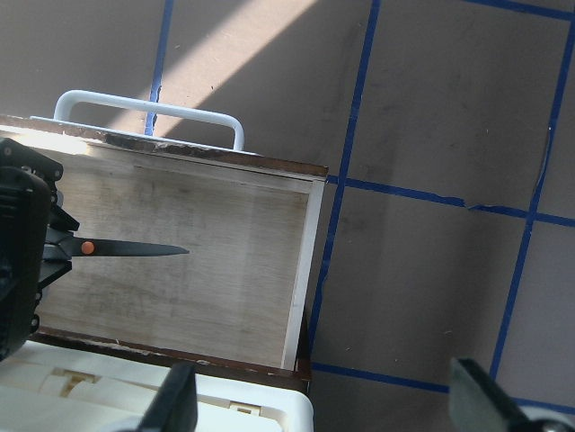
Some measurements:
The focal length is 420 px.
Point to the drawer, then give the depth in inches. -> (251, 269), 15.6 inches
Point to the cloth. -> Can't see any cloth.
